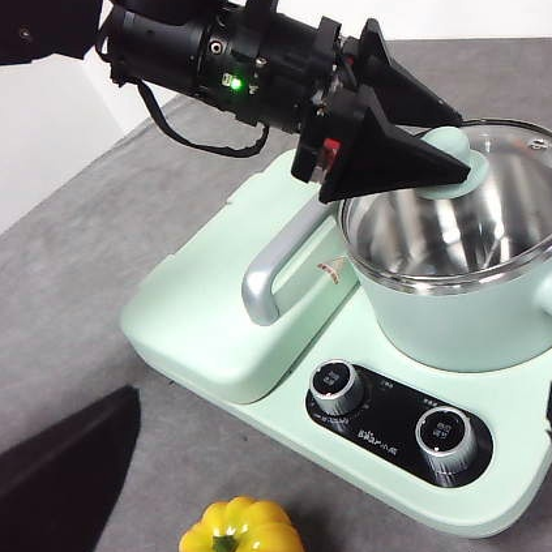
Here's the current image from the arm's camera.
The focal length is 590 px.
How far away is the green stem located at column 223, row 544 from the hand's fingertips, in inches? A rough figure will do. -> About 11in.
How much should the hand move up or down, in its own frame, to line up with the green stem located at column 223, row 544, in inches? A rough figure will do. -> Down 8in.
